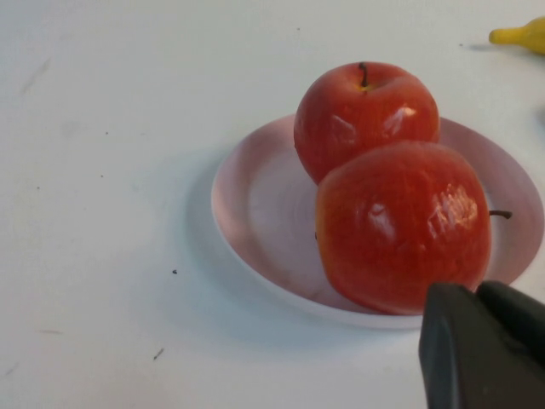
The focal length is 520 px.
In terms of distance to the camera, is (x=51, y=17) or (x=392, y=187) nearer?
(x=392, y=187)

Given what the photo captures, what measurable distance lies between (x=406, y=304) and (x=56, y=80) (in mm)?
355

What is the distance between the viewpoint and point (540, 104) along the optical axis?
1.316ft

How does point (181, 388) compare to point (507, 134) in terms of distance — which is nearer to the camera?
point (181, 388)

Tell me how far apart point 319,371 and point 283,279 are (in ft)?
0.18

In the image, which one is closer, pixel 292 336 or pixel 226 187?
pixel 292 336

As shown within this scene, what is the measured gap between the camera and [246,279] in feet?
0.91

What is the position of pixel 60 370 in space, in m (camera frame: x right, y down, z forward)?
(-0.095, 0.071, 0.239)

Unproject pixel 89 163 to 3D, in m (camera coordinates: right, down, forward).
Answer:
(-0.122, -0.036, 0.353)

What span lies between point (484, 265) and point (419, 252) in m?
0.03

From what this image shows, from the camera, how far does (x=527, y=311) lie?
95 millimetres

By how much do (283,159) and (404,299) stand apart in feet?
0.52

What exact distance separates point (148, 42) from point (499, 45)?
1.060 ft

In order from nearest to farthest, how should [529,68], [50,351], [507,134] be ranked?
1. [50,351]
2. [507,134]
3. [529,68]

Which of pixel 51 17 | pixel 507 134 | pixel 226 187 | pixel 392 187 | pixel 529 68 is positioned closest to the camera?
pixel 392 187

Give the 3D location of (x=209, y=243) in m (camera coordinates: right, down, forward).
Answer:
(-0.035, 0.016, 0.296)

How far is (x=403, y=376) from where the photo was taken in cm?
23.5

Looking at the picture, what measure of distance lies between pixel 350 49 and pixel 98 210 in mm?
279

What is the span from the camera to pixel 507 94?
413 mm

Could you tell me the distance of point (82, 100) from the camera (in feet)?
1.35

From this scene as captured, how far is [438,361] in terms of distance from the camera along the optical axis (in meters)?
0.10

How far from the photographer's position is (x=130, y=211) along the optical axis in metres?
0.32

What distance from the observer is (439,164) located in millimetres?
215
